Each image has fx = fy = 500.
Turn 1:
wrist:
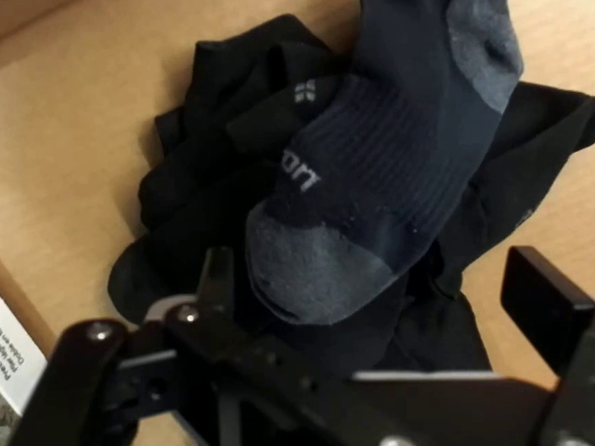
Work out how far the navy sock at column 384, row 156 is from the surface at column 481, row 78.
4.9 cm
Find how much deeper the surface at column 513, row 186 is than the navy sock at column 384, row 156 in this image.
4.4 cm
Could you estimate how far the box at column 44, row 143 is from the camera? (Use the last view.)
23.9 cm
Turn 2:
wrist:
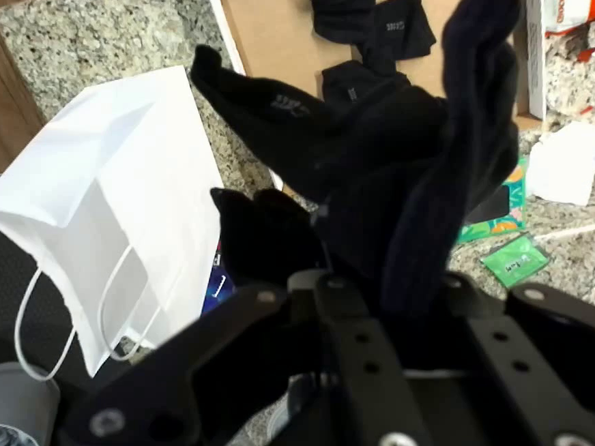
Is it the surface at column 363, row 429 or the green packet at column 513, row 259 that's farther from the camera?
the green packet at column 513, row 259
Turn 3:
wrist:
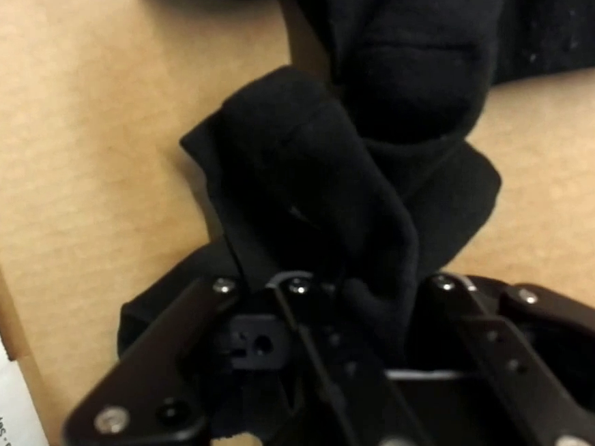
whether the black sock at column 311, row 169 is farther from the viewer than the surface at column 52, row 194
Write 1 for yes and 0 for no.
0
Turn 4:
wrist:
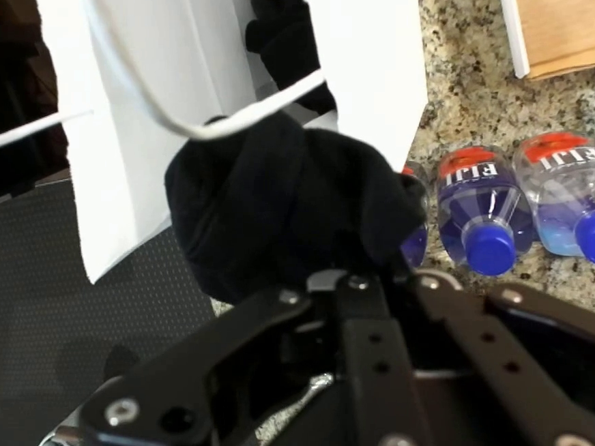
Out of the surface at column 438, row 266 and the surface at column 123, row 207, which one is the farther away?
the surface at column 438, row 266
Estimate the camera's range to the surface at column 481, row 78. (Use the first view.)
19.5 cm
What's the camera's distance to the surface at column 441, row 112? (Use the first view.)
19.0 cm
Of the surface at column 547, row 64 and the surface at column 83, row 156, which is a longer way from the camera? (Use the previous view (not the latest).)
the surface at column 83, row 156
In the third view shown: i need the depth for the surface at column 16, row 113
19.3 cm
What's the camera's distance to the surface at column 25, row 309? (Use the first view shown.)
26.7 cm
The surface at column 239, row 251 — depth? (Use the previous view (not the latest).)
16.8 cm
